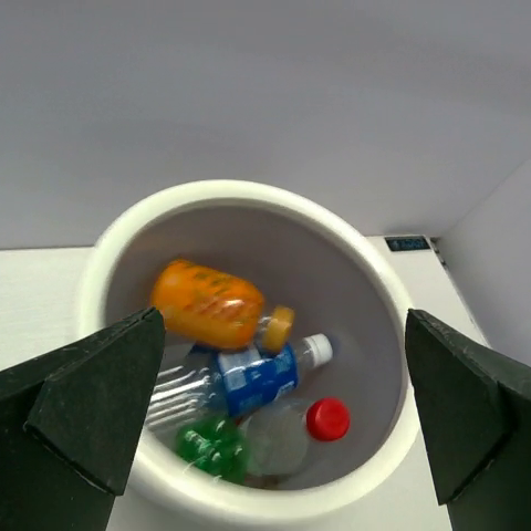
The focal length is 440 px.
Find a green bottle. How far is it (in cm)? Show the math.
Pixel: (211, 443)
Opposite edges: (178, 431), (248, 457)
Span in the image = √((248 - 178)² + (457 - 431)²) = 75 px
Physical span ≈ 6.0 cm
Depth = focal length × physical span / span in the image = 440 × 6.0 / 75 = 35.2 cm
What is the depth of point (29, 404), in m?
0.077
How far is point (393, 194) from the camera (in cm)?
71.4
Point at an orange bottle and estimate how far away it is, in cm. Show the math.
Pixel: (211, 306)
Opposite edges: (154, 287), (288, 333)
Span in the image = √((288 - 154)² + (333 - 287)²) = 142 px
Physical span ≈ 12.5 cm
Depth = focal length × physical span / span in the image = 440 × 12.5 / 142 = 38.7 cm
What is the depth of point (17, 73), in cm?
36.0
